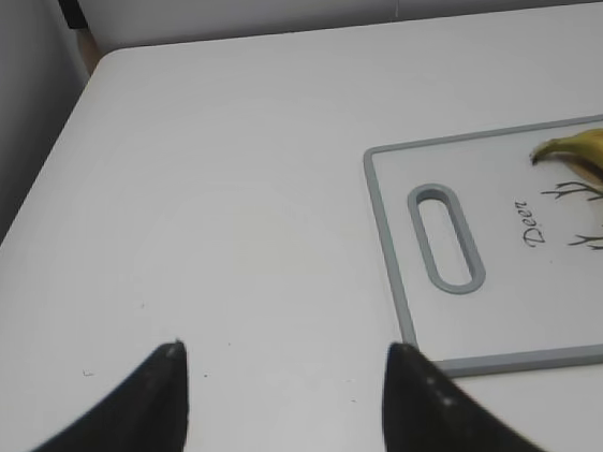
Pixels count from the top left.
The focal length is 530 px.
the banana @ <587, 152> lateral side - Right
end effector to the banana @ <587, 152> axial - 33 cm
